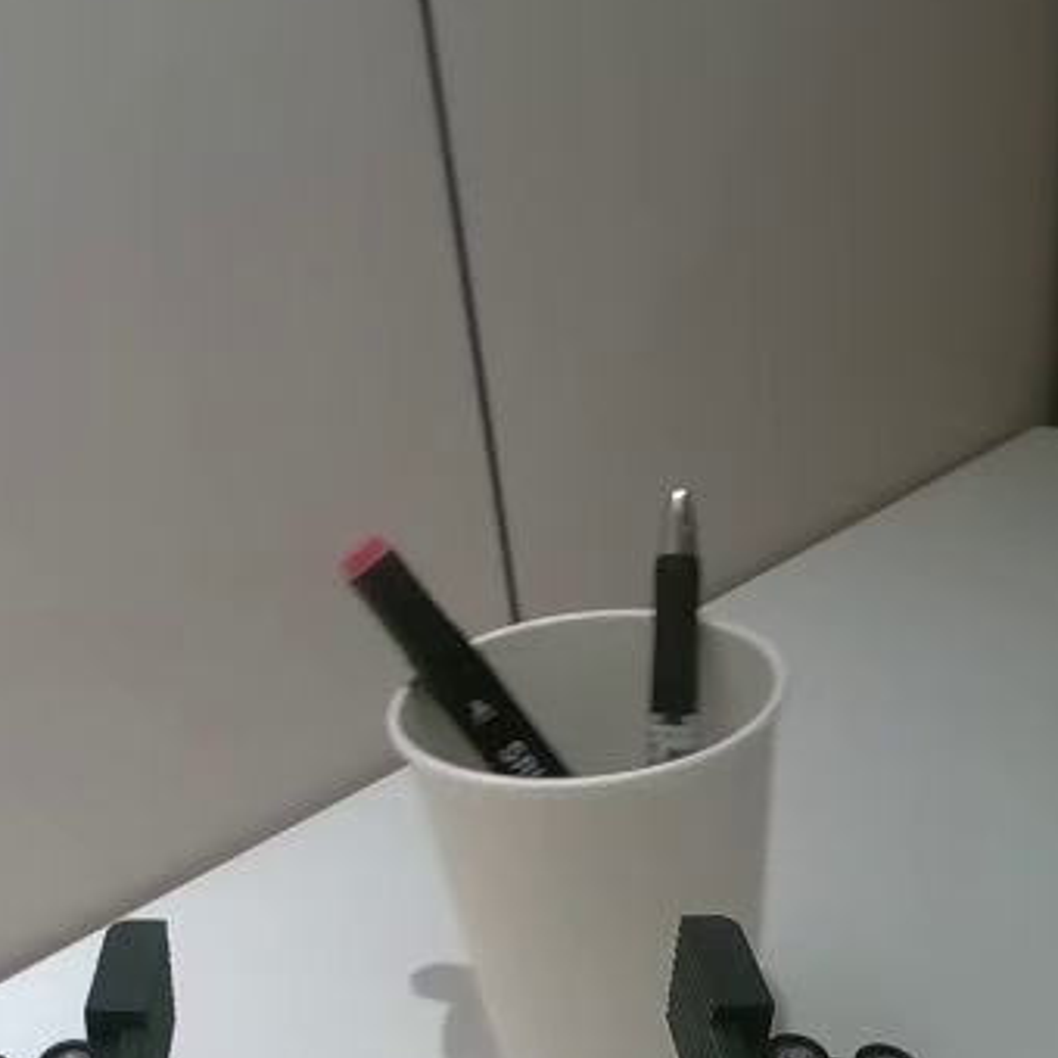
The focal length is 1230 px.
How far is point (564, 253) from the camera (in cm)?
49.5
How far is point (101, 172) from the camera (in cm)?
37.5
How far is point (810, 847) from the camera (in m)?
0.400
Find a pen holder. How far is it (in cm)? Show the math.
Pixel: (574, 872)
Opposite edges: (443, 867), (759, 894)
Span in the image = √((759 - 443)² + (894 - 867)²) = 317 px
True span ≈ 7.0 cm
Distance from the camera = focal length × true span / span in the image = 1230 × 7.0 / 317 = 27.2 cm
